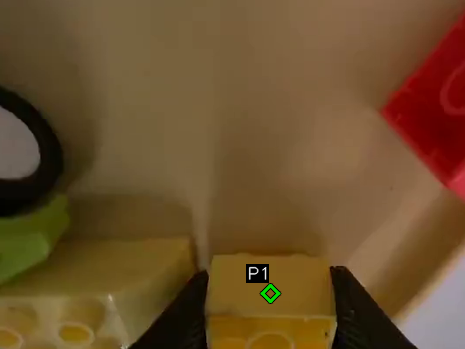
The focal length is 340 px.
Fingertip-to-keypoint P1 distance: 1.8 centimetres.
